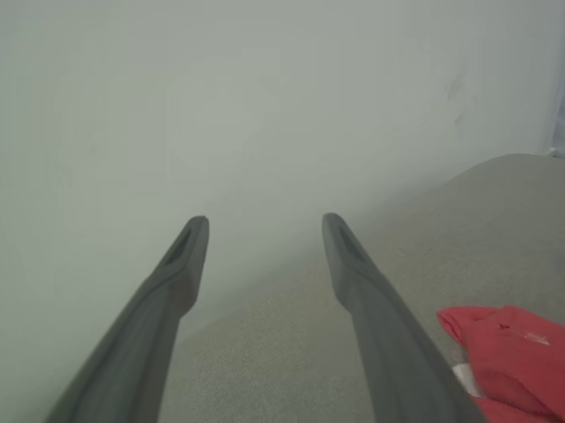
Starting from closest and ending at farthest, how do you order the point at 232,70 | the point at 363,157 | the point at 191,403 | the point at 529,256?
the point at 191,403, the point at 529,256, the point at 232,70, the point at 363,157

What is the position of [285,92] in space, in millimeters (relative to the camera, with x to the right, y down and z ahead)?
(5, -204, 485)

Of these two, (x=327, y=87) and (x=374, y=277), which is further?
(x=327, y=87)

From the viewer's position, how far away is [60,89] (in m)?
0.35

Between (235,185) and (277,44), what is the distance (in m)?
0.24

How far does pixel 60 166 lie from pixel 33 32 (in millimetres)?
167

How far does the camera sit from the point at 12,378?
1.535 ft

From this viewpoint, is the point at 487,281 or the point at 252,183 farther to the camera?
the point at 252,183

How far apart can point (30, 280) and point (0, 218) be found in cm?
10.8

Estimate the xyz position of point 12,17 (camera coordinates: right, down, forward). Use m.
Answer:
(-0.317, -0.228, 0.303)

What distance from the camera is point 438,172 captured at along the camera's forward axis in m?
0.74

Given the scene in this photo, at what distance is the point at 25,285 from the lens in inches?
16.57

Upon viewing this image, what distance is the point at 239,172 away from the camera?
501 millimetres

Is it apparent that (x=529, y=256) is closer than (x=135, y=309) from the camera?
No

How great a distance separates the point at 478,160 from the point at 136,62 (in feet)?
2.86

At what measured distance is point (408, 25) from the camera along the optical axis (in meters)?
0.54

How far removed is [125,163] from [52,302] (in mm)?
262

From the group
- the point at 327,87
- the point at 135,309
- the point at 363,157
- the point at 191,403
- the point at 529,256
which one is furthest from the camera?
the point at 363,157

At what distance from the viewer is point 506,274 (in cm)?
34.7

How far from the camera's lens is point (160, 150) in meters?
0.43

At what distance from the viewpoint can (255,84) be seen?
18.00 inches

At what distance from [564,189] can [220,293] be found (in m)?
0.64

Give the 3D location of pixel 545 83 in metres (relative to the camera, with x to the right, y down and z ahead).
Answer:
(0.795, -0.386, 0.826)
